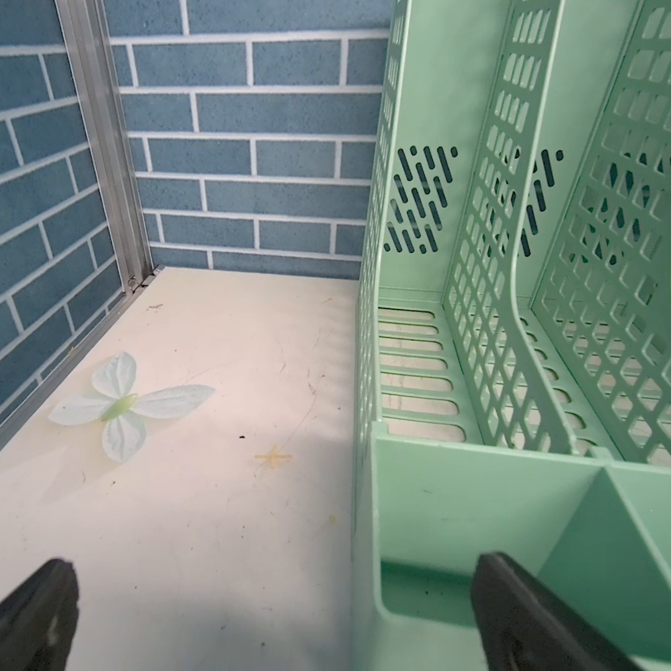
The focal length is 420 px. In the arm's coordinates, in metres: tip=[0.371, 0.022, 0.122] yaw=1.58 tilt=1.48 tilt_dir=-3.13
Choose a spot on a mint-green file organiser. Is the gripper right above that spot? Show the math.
Mint-green file organiser: at (533, 376)
Spot straight below the gripper: below the picture
Error right in the picture ≈ 0.119 m
Error up in the picture ≈ 0.097 m
Picture right, in the arm's axes = (cos(yaw), sin(yaw)) = (cos(1.58), sin(1.58)) = (-0.009, 1.000)
Picture up, in the arm's axes = (-sin(yaw), cos(yaw)) = (-1.000, -0.009)
Move = error right × picture right + error up × picture up = 0.119 × (-0.009, 1.000) + 0.097 × (-1.000, -0.009) = (-0.098, 0.118) m
Target = tip + move = (0.371, 0.022) + (-0.098, 0.118) = (0.273, 0.140) m
Distance to move = √((-0.098)² + 0.118²) = 0.153 m
Lined up (within 0.02 m)? 0.153 ≥ 0.02, so no
